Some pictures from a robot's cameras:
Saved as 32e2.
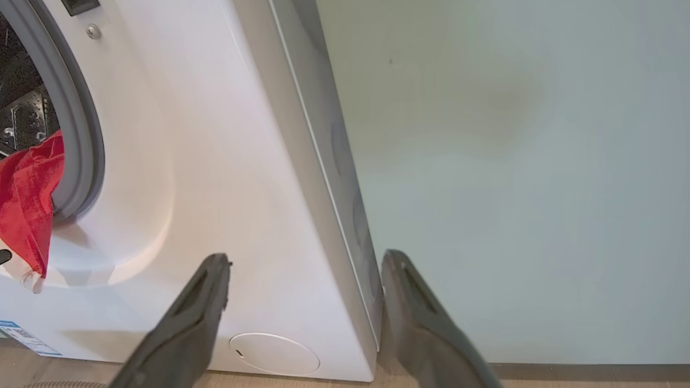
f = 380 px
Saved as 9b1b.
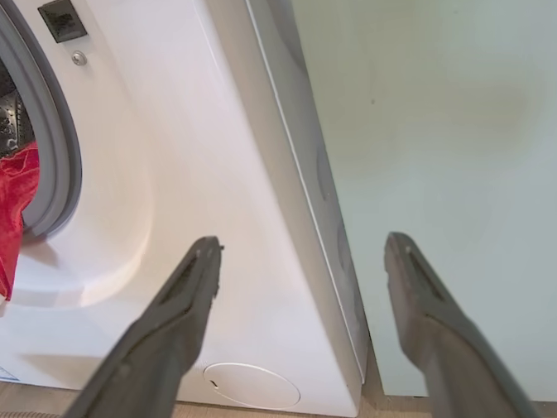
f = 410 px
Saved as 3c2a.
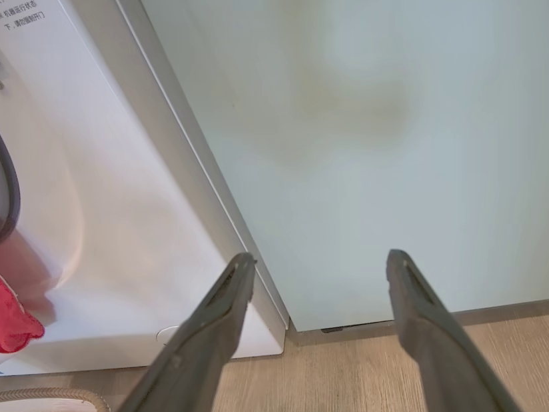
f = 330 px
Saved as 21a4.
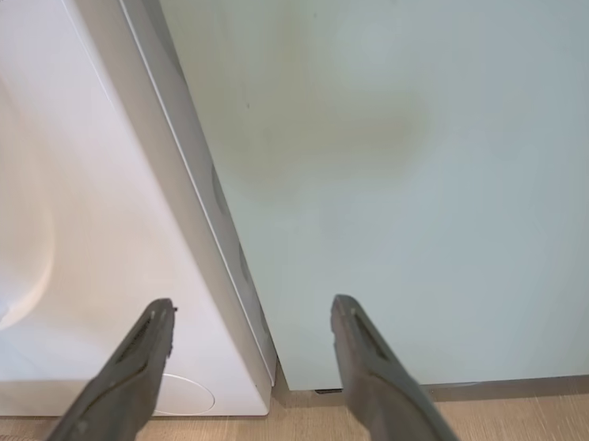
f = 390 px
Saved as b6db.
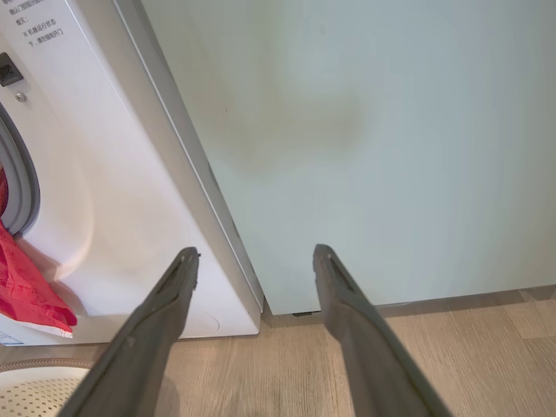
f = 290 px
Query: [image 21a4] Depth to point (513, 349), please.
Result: 37.7 centimetres.
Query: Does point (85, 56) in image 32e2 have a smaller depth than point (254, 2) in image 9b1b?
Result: No.
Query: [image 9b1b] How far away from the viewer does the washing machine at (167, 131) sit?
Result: 24.6 centimetres.
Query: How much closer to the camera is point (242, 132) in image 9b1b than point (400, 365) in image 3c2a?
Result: 22.2 centimetres.
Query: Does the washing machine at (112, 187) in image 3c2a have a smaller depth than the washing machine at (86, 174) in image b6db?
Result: No.
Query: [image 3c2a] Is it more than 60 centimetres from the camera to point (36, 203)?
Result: No.
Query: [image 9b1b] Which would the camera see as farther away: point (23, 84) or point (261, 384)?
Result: Point (261, 384).
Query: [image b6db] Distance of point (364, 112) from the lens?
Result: 22.8 centimetres.
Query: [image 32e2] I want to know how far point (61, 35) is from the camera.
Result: 22.3 centimetres.
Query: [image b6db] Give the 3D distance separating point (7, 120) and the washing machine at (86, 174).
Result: 9.1 centimetres.
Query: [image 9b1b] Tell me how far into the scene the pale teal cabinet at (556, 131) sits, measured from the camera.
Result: 19.7 centimetres.
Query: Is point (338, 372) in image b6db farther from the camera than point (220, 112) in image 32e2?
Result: Yes.
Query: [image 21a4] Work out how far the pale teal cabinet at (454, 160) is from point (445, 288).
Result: 12.1 centimetres.
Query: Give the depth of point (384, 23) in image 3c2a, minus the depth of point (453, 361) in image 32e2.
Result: 12.5 centimetres.
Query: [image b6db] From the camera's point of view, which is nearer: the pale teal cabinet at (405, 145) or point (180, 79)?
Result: Point (180, 79).
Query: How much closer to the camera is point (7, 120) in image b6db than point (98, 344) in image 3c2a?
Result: 26.9 centimetres.
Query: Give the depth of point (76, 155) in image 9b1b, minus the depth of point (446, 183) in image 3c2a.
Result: 4.4 centimetres.
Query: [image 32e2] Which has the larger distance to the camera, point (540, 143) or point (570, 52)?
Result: Point (540, 143).
